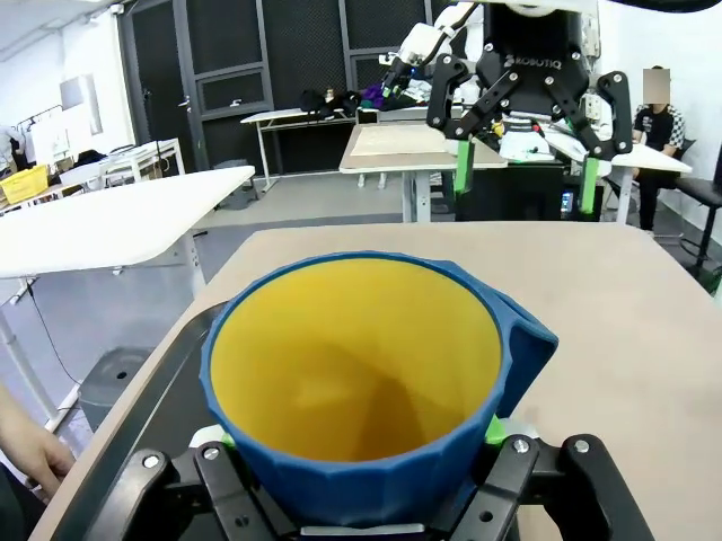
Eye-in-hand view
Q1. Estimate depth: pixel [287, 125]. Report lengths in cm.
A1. Approx. 392.7 cm.

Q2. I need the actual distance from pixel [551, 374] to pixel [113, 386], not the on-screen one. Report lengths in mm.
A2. Approx. 1118 mm.

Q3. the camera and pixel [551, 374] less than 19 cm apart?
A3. No.

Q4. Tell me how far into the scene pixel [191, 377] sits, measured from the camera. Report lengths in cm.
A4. Approx. 31.5 cm.

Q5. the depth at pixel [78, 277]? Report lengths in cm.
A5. Approx. 263.6 cm.

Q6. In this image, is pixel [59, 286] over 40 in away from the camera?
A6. Yes.

